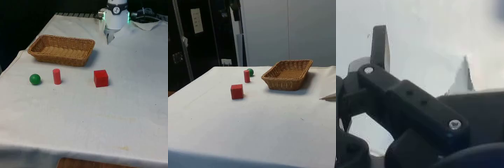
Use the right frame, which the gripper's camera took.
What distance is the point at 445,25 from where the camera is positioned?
653mm

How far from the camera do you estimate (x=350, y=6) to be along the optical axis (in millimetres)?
626

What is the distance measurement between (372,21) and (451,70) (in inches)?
6.39

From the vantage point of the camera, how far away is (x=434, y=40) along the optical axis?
2.206ft

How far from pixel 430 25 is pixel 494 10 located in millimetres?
96

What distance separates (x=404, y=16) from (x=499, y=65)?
0.604 ft

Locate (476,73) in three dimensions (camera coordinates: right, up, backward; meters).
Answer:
(0.095, 0.017, -0.725)

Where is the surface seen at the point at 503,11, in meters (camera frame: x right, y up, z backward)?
(0.121, 0.105, -0.637)

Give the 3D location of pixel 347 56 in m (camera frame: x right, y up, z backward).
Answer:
(-0.116, 0.044, -0.694)

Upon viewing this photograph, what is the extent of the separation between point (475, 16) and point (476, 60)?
0.09 meters

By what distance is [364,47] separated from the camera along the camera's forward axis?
0.68 metres

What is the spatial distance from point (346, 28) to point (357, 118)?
0.21m

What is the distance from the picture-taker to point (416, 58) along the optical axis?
2.294ft

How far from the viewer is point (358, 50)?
0.69 m

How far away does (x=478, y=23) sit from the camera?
651 millimetres

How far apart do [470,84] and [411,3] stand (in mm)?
184

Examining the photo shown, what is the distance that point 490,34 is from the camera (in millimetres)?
666

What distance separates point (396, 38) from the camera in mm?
669
